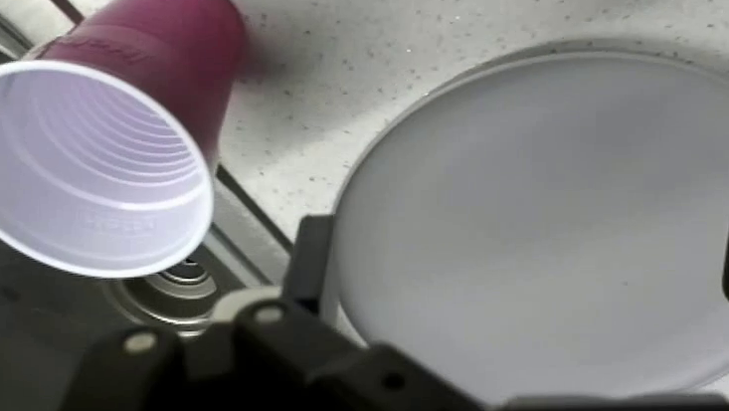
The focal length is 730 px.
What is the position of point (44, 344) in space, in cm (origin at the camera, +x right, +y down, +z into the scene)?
(-30.6, 13.2, 72.0)

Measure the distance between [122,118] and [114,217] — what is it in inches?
1.71

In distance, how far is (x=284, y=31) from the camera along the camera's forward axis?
33.9cm

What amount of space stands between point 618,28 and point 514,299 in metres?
0.179

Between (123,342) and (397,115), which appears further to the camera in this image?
(397,115)

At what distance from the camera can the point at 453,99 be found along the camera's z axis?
1.122 feet

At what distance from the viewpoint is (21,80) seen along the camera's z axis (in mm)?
262

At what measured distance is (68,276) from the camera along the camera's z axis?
0.660 m

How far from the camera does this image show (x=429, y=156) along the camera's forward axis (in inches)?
14.66

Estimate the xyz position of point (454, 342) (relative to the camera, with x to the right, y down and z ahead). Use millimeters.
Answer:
(57, 86, 462)

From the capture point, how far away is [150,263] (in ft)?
0.909

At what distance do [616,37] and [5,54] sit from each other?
0.296 m

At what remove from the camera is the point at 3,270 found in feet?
2.159

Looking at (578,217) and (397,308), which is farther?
(397,308)

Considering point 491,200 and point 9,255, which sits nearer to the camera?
point 491,200

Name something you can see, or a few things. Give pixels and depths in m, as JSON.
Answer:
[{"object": "flat grey plate", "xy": [579, 136], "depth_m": 0.357}]

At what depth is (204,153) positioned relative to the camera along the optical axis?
0.244 metres

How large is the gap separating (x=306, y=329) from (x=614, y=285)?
34.4 cm
